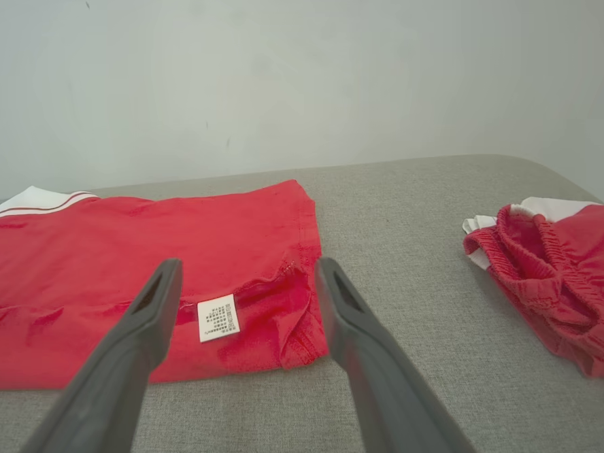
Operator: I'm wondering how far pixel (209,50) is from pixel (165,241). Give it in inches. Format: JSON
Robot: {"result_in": 14.4}
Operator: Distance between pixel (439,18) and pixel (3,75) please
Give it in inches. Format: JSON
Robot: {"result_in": 28.8}
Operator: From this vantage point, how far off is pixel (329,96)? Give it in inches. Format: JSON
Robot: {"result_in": 22.8}
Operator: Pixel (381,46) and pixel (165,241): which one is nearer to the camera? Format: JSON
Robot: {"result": "pixel (165,241)"}
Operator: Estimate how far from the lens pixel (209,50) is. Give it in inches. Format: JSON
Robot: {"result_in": 20.7}
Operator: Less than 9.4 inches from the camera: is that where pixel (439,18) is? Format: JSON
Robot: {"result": false}
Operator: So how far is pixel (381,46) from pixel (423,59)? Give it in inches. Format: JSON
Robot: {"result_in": 2.8}
